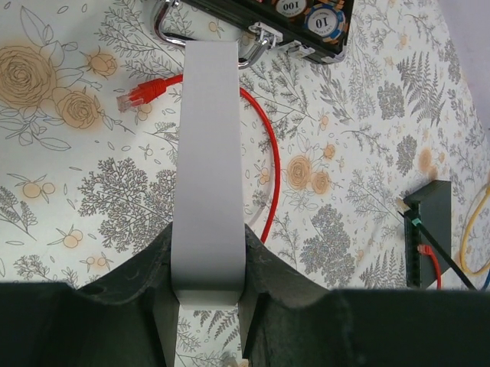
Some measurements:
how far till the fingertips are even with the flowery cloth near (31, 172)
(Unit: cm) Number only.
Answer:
7
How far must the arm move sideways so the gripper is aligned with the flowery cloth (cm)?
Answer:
left 13
